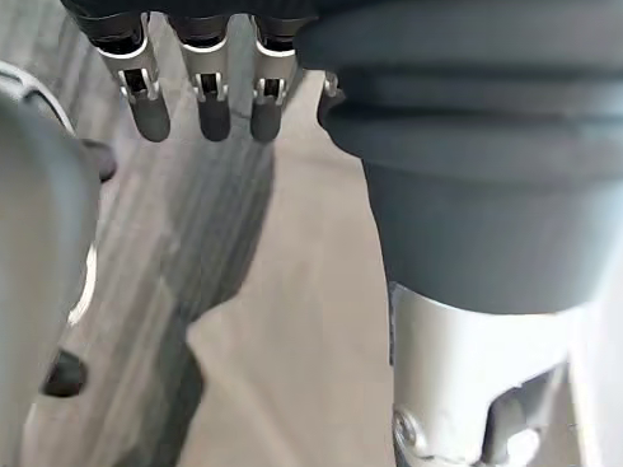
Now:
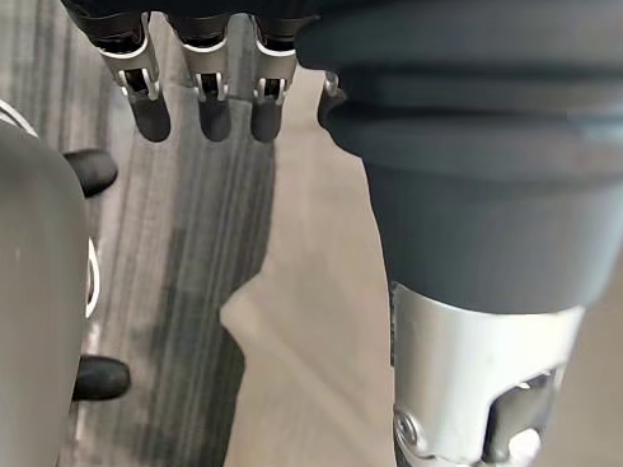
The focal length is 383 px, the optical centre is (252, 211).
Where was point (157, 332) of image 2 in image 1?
[124, 337]
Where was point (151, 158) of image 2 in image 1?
[155, 160]
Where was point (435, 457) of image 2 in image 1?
on the gripper
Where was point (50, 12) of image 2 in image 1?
hidden
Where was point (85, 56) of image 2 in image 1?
hidden
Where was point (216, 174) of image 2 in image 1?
[217, 189]
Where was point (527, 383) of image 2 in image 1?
on the gripper
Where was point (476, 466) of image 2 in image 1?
on the gripper
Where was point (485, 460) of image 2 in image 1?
on the gripper
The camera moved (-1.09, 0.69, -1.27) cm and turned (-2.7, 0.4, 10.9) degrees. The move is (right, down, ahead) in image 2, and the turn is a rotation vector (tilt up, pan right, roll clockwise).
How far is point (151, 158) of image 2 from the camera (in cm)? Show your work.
Same point in image 1: (155, 160)
Lens distortion: small
With the camera's turn undone = (155, 160) rotated by (2.7, -0.4, -10.9) degrees = (142, 161)
Disparity in x = 142 - 151 = -9 px, too small to triangulate
Estimated depth ≈ 57.6 cm
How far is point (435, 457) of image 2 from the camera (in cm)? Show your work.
Same point in image 1: it moves with the camera, so can't triangulate
Estimated depth ≈ 7.2 cm
